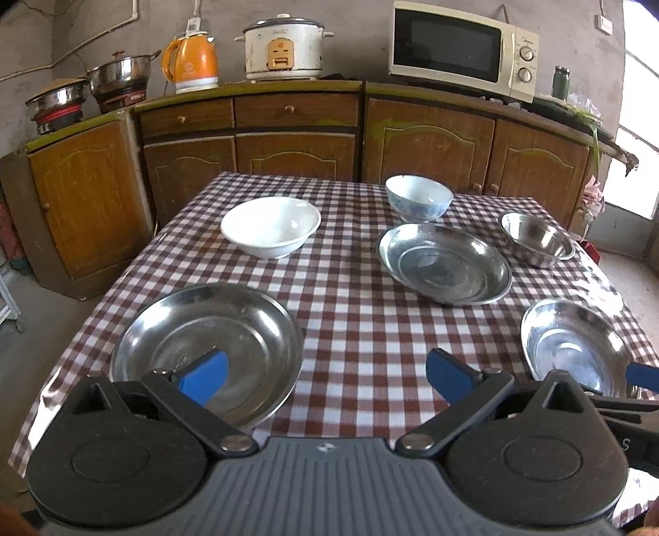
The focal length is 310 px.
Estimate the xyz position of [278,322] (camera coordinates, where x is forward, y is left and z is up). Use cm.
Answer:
(34.1, 5.7, -4.6)

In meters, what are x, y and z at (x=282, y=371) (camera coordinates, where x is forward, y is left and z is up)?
(0.292, 0.045, -0.089)

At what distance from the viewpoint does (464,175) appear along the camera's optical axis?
0.804 metres

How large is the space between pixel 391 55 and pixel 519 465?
3.130 ft

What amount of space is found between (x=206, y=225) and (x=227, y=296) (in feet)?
0.762

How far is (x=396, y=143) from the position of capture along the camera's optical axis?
78.7 centimetres

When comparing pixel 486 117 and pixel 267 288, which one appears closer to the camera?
pixel 267 288

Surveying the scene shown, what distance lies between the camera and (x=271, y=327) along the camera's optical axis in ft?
1.123

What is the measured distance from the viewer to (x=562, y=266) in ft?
1.553

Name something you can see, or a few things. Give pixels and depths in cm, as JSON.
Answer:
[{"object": "wider plain white bowl", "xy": [271, 226], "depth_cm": 49.8}]

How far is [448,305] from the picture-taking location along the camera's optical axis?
1.267ft

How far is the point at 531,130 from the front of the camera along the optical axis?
0.675m

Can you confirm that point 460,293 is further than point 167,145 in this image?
No

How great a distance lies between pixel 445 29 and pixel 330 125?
470 millimetres

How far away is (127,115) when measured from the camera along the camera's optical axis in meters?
0.773

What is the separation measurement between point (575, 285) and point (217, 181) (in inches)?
31.89

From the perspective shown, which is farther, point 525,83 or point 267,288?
point 525,83

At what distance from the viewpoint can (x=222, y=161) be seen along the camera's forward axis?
88.1cm
